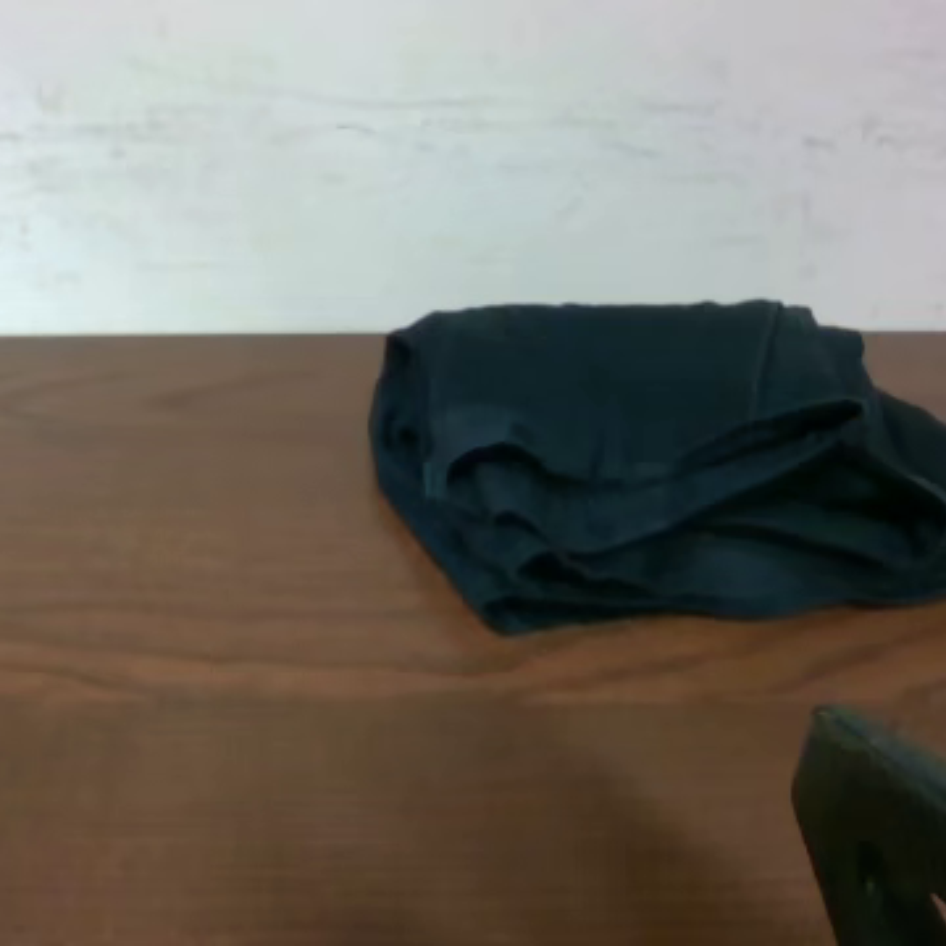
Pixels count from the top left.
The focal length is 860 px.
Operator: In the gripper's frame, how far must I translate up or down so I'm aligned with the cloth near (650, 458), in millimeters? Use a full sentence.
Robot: For the arm to point straight at the cloth near (650, 458), its up/down shift in the gripper's own frame is 89 millimeters down.
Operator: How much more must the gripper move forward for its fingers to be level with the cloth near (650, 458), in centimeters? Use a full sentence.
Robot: The forward distance from the fingertips along the gripper's pointing direction to the cloth near (650, 458) is 29.3 centimeters.
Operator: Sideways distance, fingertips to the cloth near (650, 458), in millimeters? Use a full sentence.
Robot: The off-center distance of the cloth near (650, 458) from the gripper centerline is 129 millimeters to the right.
